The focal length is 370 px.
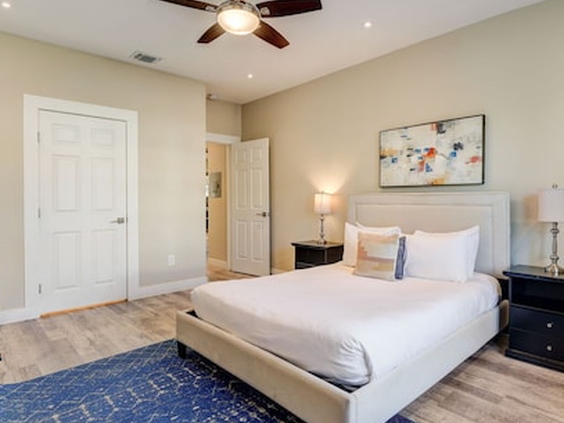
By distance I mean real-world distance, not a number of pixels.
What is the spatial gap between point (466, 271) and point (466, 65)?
195 centimetres

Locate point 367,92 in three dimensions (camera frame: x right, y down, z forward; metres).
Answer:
(1.02, -1.41, 4.35)

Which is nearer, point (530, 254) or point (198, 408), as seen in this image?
point (198, 408)

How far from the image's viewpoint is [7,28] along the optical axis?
11.9 feet

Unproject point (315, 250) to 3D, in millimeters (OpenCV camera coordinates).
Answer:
(409, 461, 4489)

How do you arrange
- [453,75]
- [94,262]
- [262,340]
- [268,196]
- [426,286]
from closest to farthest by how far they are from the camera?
1. [262,340]
2. [426,286]
3. [453,75]
4. [94,262]
5. [268,196]

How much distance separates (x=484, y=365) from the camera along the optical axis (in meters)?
2.71

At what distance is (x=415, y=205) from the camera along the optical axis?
146 inches

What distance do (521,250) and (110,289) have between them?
432cm

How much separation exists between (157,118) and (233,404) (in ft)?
11.9

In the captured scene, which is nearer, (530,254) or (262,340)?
(262,340)

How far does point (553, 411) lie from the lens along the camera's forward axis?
2.11 m

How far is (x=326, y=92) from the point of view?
15.9ft

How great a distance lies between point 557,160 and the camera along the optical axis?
9.64 feet

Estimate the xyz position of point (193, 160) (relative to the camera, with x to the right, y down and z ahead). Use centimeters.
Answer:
(-119, -70, 514)

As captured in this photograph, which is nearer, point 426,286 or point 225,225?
point 426,286

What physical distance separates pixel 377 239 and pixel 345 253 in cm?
63

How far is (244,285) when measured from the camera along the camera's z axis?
278cm

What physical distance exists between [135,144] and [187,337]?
8.91 feet

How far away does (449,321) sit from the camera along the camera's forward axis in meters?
2.36

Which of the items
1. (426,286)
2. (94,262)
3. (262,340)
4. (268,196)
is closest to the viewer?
(262,340)

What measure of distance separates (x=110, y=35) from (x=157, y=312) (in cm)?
285

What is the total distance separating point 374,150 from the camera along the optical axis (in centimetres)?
430
